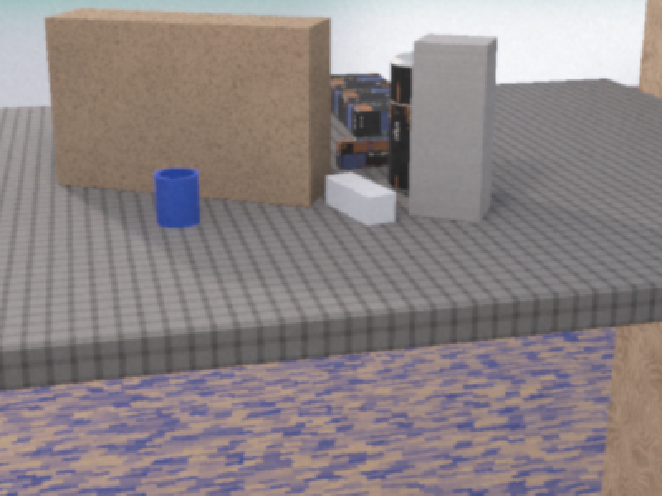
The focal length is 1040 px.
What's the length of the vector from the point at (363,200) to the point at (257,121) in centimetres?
12
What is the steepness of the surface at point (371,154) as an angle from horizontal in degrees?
90
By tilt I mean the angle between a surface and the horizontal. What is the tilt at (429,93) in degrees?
90
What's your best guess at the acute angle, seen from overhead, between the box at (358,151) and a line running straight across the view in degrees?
16
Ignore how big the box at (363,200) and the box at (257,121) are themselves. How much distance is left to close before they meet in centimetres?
1
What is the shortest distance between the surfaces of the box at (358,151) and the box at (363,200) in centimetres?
10
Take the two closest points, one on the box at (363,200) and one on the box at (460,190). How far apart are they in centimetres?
2
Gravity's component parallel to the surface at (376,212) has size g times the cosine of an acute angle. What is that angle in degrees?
0
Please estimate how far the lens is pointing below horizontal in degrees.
20
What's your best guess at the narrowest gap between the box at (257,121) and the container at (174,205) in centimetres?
5
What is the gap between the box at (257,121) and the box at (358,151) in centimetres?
6
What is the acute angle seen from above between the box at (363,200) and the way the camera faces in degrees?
30
